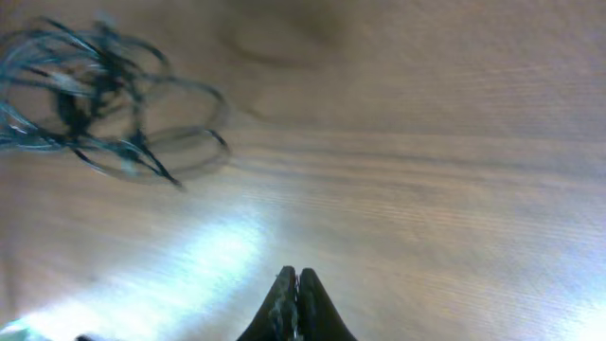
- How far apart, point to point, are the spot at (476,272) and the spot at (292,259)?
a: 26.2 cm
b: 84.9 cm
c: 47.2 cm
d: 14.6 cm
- d
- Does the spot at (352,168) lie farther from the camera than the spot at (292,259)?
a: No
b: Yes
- a
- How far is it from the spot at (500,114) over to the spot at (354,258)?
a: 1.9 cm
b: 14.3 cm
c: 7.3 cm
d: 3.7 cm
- b
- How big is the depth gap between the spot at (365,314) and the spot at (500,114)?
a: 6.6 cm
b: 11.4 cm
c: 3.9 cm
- a
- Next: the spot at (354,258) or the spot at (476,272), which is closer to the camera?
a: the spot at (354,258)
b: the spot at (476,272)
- b
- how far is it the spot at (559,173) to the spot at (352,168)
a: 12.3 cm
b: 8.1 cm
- a
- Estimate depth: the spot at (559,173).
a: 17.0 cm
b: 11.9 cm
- a
